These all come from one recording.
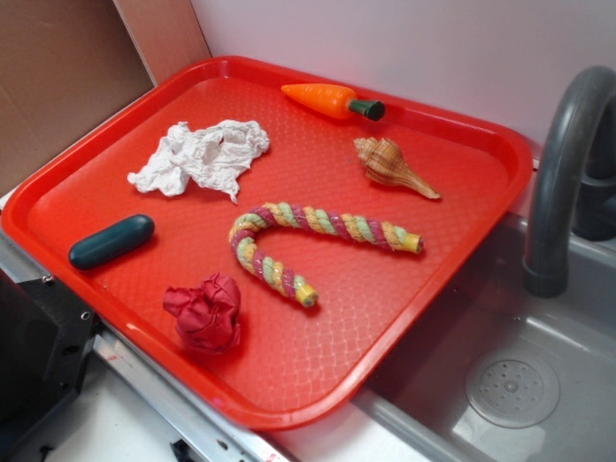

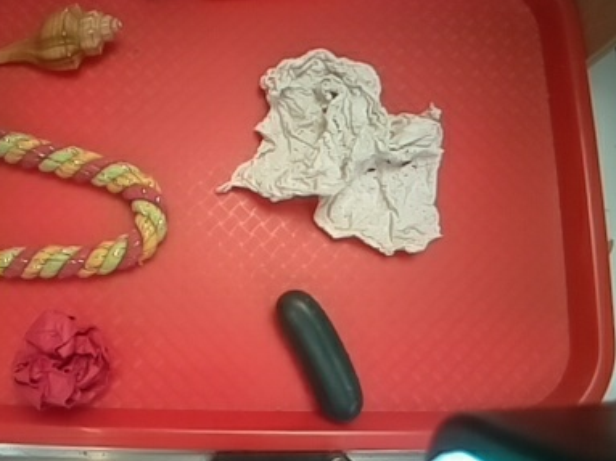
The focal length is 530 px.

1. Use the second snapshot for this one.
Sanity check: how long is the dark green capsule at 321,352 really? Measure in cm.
7.3
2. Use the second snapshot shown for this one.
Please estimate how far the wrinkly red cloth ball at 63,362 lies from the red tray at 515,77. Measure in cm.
30.1
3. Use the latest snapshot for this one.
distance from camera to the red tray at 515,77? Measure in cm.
30.5
